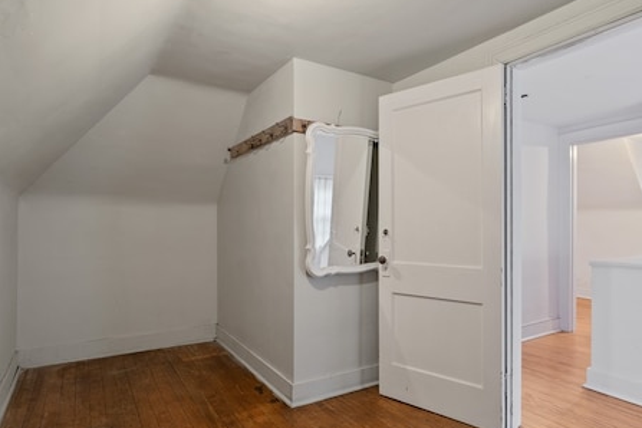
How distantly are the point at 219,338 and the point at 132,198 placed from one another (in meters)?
1.60

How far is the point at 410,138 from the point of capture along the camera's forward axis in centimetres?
251

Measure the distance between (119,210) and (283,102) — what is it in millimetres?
1991

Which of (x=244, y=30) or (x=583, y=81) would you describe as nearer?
(x=244, y=30)

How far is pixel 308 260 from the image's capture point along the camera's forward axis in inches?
101

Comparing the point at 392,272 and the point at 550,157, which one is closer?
the point at 392,272

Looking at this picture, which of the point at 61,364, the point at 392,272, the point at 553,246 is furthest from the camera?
the point at 553,246

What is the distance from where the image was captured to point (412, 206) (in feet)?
8.16

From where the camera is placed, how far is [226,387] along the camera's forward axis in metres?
2.80

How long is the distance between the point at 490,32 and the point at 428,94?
452 mm

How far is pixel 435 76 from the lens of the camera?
8.61 feet

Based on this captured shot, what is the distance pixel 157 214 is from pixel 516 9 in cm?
331

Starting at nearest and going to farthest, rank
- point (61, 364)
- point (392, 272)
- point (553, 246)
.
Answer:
point (392, 272) < point (61, 364) < point (553, 246)

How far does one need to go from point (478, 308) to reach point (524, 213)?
2.26m

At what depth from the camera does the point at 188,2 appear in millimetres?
1929

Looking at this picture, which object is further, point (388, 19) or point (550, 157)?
point (550, 157)

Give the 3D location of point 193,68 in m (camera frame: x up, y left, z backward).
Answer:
(1.01, 0.89, -2.73)

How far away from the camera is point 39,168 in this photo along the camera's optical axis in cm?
295

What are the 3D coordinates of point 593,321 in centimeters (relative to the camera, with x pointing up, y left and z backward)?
(-79, -201, -284)

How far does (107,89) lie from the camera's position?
2.41 metres

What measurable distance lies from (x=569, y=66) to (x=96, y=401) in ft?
13.1

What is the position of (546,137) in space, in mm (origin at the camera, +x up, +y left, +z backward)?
(815, -2412, -4198)

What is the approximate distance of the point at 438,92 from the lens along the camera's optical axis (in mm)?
2389
